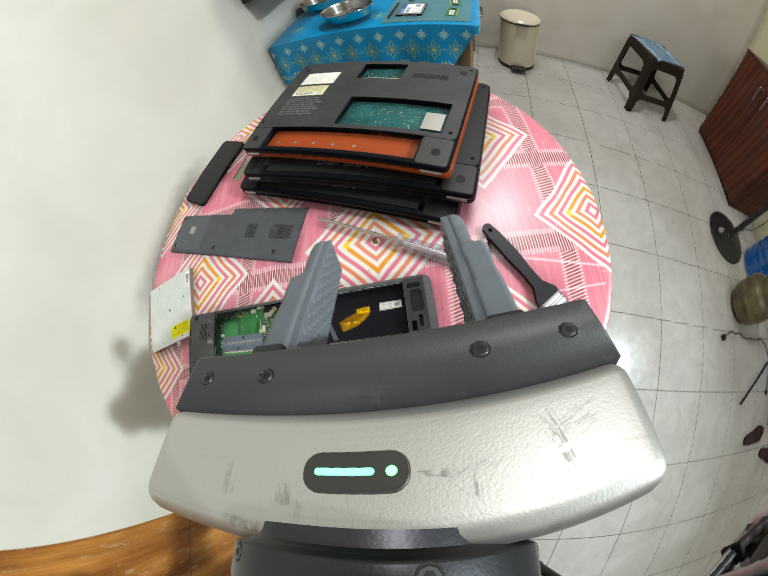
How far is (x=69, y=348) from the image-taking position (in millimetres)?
303

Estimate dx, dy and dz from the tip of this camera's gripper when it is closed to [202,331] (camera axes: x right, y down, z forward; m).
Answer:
(-0.280, 0.089, 0.238)

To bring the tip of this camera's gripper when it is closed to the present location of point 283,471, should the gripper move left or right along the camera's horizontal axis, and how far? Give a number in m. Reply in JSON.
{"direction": "left", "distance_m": 0.021}

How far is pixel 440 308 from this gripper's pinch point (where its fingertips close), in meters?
0.22

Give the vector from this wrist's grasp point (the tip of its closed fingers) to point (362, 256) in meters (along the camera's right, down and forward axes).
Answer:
(-0.031, -0.020, 0.246)

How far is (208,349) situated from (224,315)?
58 mm

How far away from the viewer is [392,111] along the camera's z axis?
38.0 cm

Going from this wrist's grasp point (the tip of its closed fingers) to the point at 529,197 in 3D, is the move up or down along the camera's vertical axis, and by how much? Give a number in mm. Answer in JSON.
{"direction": "up", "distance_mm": 107}

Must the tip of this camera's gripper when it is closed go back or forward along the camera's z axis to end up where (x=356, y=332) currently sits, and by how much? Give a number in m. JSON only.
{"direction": "forward", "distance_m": 0.205}

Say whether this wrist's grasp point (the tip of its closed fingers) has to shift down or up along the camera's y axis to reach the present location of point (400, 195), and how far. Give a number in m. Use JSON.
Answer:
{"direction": "up", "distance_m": 0.102}

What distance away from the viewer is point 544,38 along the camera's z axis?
4.165 feet

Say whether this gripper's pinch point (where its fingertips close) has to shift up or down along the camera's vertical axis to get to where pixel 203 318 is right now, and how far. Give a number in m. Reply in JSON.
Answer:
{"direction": "down", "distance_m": 0.070}

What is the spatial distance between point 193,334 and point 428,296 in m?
0.36

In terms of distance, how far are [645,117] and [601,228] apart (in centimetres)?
187.1

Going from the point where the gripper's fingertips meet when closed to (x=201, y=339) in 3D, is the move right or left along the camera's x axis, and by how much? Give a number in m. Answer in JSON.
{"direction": "left", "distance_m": 0.280}

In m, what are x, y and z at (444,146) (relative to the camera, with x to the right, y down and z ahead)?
(0.074, -0.173, 0.328)

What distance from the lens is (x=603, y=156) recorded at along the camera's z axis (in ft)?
3.66

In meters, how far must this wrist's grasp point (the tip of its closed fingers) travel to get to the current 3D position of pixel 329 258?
0.03

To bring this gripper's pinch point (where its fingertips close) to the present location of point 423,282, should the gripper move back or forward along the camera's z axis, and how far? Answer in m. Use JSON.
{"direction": "forward", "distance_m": 0.194}

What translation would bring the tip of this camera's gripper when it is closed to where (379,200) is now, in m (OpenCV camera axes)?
(-0.008, -0.096, 0.236)
